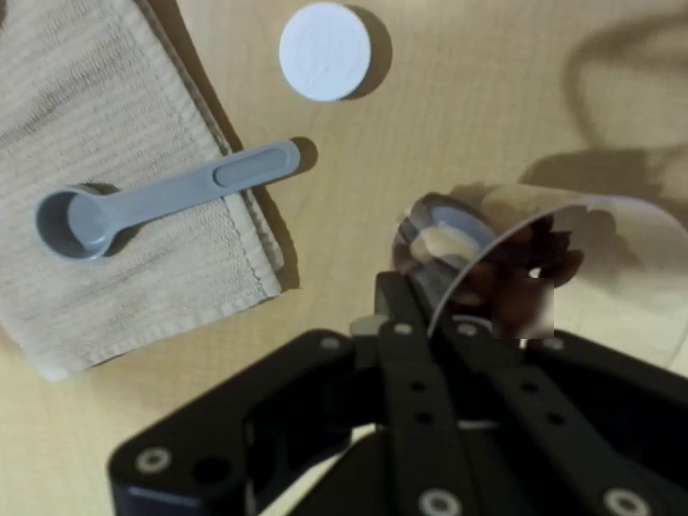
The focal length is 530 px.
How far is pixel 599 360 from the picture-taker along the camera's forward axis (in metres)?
0.117

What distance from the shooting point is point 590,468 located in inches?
3.03

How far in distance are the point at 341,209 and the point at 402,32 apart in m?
0.096

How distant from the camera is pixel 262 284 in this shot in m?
0.298

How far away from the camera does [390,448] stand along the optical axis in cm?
8.1

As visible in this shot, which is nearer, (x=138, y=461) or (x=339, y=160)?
(x=138, y=461)

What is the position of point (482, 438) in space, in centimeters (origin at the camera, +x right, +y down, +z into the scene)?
(2.4, 3.2, 9.5)

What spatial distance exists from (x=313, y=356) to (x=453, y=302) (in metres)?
0.058

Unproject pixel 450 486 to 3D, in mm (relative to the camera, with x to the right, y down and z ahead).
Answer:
(14, 31, 72)

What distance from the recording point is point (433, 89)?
0.271 meters

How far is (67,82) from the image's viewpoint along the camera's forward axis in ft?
0.856

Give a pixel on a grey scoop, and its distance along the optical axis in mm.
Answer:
[167, 197], 275 mm

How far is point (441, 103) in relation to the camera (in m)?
0.273

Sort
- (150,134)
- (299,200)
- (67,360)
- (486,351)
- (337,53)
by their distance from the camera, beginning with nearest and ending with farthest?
(486,351) → (337,53) → (150,134) → (299,200) → (67,360)

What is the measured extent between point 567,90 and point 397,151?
0.088 metres

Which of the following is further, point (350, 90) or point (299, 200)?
point (299, 200)

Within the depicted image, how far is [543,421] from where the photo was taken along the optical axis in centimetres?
9.0

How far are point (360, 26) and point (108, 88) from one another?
0.131 metres
